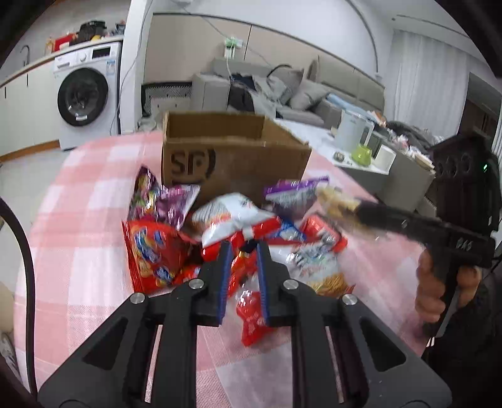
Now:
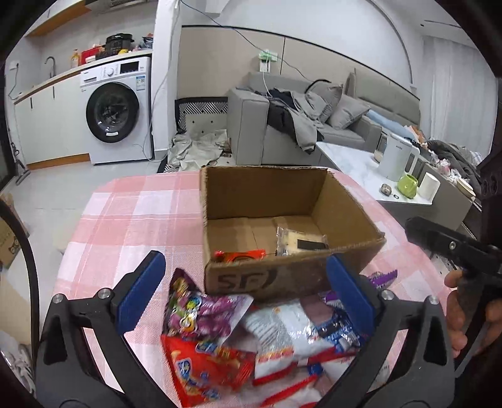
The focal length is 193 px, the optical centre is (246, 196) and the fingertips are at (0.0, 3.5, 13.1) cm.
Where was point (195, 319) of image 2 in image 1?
[154, 202]
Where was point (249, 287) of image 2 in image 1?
[196, 172]
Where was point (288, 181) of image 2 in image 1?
[236, 123]
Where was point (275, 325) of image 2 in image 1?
[217, 205]
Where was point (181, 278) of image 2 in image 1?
[144, 174]
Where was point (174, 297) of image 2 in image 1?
[137, 194]
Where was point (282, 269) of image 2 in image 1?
[219, 153]
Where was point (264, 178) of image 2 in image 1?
[216, 121]
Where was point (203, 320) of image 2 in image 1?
[160, 205]
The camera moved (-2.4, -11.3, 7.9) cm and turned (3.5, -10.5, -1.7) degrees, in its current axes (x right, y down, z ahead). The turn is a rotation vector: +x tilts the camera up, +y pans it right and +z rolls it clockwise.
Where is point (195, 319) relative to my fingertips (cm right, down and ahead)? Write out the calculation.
Same point in image 1: (154, 202)
Lens distortion: too large to triangulate
Estimated depth: about 17.2 cm
Right of the camera: about -5.6 cm
Down from the camera: about 13.2 cm
Offset = (right, down, depth) - fingertips = (-5.6, 13.2, 17.2) - (0.0, 3.5, 13.1) = (-5.6, 9.7, 4.1) cm
Would closing now pinch that exact spot? no
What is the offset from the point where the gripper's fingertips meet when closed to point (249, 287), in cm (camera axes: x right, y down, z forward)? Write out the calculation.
Same point in image 1: (196, 172)
Lens distortion: small
Corrected for the turn = (196, 172) rotated by (-3.5, 10.5, 1.7) degrees = (233, 184)
Shift in y = 184 - 287 = -103 px
Pixels from centre = 184 - 196 = -12 px
Depth = (focal length * move down - pixels from centre * move ahead) / shift = (193 * (-11.3) - (-12) * 7.9) / (-103) = (-2180.9 - (-94.8)) / (-103) = -2086.1 / (-103) = 20.3 cm
Right of the camera: about 0.3 cm
Down from the camera: about 10.3 cm
Offset = (right, down, depth) - fingertips = (0.3, 10.3, 20.3) - (0.0, 3.5, 13.1) = (0.3, 6.8, 7.2) cm
Would closing now pinch that exact spot? no
